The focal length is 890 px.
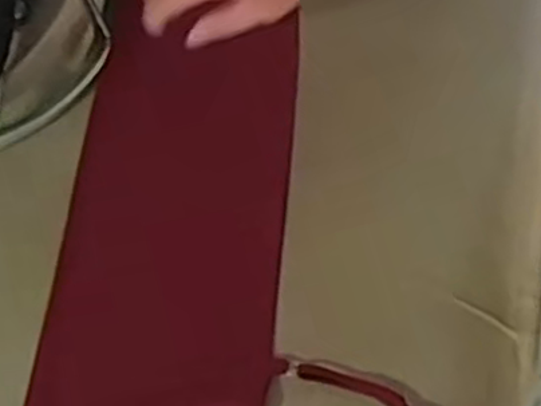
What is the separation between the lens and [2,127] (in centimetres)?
62.0

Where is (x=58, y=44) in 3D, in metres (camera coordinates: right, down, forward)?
(-0.152, -0.113, 0.627)

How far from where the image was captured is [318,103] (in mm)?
663

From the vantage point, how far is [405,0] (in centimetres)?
67.4

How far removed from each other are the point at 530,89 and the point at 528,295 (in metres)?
0.15

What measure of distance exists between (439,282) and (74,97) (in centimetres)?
28.3

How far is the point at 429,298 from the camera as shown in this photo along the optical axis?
0.62 metres

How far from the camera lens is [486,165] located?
2.131 ft

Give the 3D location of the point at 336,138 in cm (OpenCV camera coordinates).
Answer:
(4.9, -4.7, 65.8)

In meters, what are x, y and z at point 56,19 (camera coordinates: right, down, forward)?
(-0.153, -0.131, 0.626)

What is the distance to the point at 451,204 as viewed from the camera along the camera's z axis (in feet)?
2.11

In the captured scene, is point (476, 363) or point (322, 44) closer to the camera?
point (476, 363)

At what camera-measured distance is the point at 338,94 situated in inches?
26.15

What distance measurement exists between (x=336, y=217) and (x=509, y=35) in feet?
0.61

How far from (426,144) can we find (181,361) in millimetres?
234

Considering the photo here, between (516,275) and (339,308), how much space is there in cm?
12.2

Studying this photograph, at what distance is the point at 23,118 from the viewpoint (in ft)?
2.04

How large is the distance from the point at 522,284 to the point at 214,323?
0.21m

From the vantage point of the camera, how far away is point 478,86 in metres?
0.66
